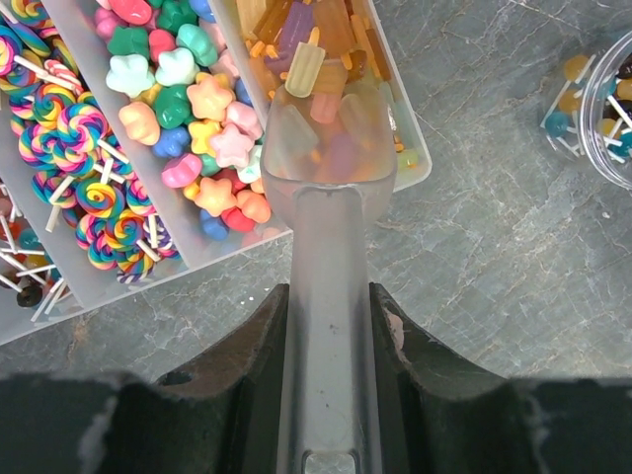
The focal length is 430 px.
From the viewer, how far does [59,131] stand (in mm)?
238

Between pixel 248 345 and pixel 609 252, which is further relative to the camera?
pixel 609 252

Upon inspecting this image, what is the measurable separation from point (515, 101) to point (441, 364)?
0.227 metres

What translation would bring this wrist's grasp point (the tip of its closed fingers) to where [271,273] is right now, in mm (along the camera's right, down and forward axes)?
(-36, 6, 150)

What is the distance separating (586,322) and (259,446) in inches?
11.71

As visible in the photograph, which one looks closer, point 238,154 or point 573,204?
point 238,154

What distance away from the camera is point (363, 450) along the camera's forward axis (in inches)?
4.03

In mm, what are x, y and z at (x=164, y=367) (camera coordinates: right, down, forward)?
(-115, 100, 329)

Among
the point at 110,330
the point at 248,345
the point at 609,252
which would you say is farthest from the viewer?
the point at 110,330

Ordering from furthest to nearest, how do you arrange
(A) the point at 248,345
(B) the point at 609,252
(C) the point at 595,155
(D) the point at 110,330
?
(D) the point at 110,330 → (B) the point at 609,252 → (C) the point at 595,155 → (A) the point at 248,345

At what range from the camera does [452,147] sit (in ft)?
0.867

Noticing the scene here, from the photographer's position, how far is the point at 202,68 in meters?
0.238

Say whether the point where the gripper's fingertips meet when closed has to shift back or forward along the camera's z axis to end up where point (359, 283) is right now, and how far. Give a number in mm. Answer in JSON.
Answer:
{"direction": "back", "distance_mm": 19}

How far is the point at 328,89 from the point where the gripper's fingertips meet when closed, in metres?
0.082

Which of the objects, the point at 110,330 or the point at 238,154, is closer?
the point at 238,154

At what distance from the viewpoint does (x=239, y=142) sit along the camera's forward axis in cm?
23.4

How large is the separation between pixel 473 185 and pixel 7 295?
1.028 feet

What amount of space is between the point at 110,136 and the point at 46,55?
5.4 centimetres

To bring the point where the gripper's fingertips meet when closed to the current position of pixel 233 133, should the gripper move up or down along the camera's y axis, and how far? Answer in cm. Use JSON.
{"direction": "up", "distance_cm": 7.5}

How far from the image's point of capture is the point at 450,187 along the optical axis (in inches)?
10.70

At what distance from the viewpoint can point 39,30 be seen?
0.766 feet

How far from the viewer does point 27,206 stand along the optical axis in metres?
0.240

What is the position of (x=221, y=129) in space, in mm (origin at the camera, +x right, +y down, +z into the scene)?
(-51, -59, 237)

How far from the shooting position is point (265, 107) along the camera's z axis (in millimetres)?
224

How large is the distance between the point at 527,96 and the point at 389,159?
0.469 feet

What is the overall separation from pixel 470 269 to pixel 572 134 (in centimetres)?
10.4

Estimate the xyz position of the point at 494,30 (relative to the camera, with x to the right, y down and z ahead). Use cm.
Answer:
(10.4, -12.0, 24.3)
